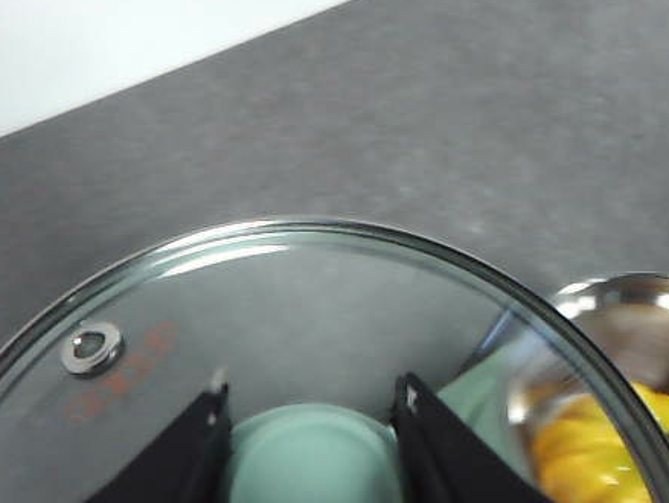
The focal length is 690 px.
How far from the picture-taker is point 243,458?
99 mm

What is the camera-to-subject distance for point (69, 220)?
0.50 metres

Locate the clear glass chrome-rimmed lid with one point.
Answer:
(317, 311)

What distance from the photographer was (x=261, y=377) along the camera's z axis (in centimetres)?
14.4

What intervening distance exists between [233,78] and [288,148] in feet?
0.32

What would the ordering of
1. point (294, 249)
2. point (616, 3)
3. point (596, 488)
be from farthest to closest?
1. point (616, 3)
2. point (596, 488)
3. point (294, 249)

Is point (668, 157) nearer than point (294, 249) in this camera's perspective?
No

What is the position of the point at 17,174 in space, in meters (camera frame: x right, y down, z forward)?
(-0.241, -0.059, 0.520)

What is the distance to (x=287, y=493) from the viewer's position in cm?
9.6

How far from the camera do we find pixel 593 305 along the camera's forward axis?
1.072ft

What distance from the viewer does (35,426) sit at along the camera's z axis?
140 mm

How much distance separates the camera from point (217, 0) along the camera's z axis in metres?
0.58

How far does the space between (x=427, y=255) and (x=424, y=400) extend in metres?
0.06

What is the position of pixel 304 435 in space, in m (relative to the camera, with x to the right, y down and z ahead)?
(-0.004, 0.027, 0.102)

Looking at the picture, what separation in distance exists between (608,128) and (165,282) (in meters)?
0.53

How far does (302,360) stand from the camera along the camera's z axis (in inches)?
5.99

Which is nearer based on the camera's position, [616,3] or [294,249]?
[294,249]

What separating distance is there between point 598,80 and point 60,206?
479 mm
